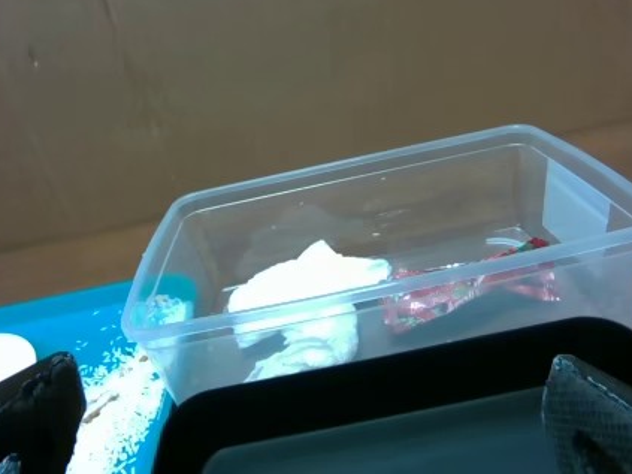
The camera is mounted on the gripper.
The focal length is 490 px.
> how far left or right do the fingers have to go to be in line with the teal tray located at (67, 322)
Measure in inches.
left 9.2
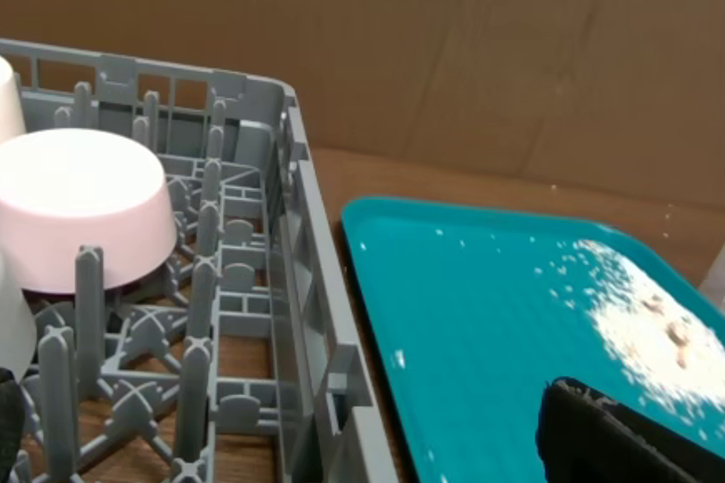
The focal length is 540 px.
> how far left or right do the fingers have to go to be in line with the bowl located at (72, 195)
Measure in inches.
left 4.3
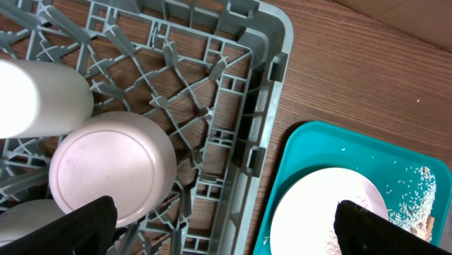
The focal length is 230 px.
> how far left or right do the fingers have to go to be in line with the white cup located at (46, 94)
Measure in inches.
left 5.4
